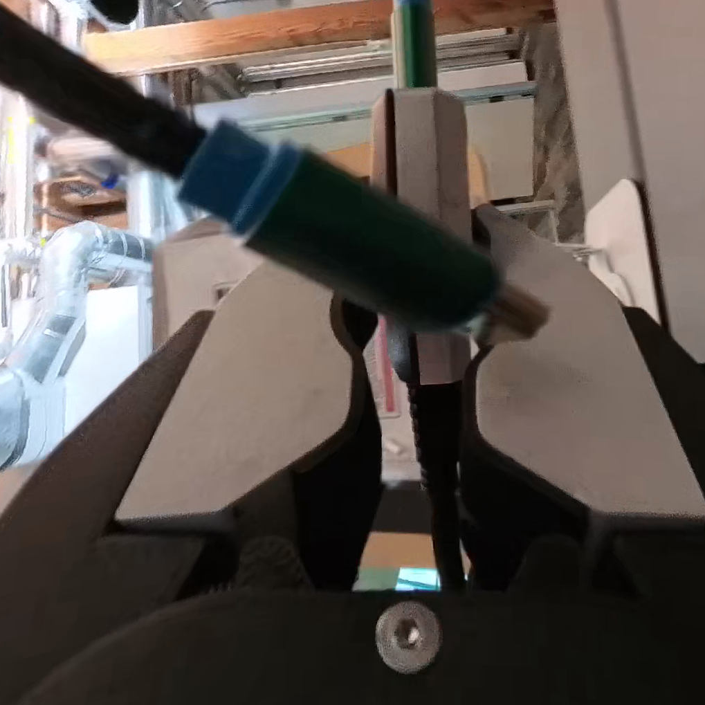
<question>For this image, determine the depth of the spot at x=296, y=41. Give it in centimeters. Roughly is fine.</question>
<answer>285 centimeters</answer>
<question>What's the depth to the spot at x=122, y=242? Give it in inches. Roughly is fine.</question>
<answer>122 inches</answer>
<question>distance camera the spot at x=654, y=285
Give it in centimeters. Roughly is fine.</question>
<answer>39 centimeters</answer>
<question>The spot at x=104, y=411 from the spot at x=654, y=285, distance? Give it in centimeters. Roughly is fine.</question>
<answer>40 centimeters</answer>
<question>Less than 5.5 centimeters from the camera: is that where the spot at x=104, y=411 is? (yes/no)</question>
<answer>no</answer>
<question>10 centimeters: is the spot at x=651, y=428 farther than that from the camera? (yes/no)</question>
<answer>no</answer>
